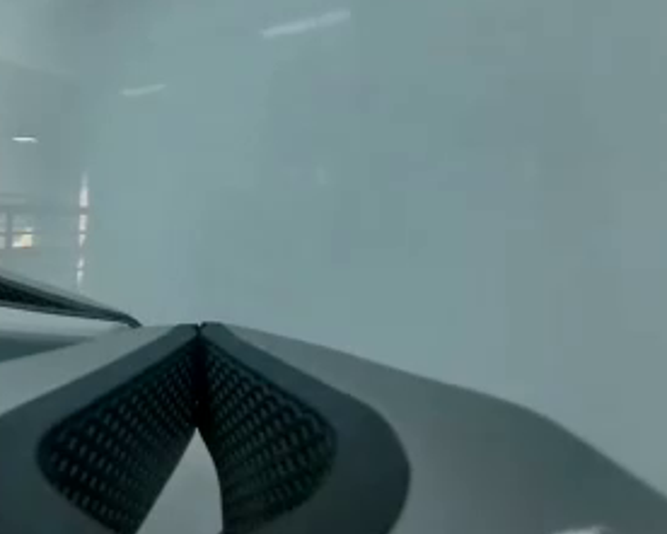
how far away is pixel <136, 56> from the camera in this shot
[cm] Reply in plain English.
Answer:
The distance between the lens and pixel <136, 56> is 15.6 cm.
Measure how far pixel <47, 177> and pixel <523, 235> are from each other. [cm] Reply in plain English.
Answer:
Pixel <47, 177> and pixel <523, 235> sit about 28.2 cm from each other.
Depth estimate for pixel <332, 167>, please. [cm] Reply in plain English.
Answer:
Seen from the camera, pixel <332, 167> lies at a depth of 12.7 cm.
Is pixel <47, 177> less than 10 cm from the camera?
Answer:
No
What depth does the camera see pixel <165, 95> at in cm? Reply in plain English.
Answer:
Relative to the camera, pixel <165, 95> sits at a depth of 15.1 cm.
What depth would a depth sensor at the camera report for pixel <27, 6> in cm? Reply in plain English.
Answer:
The distance between the lens and pixel <27, 6> is 20.6 cm.
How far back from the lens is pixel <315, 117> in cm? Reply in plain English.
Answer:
In this image, the depth of pixel <315, 117> is roughly 12.6 cm.
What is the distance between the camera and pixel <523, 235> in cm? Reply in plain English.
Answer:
The camera's distance to pixel <523, 235> comes out to 10.9 cm.
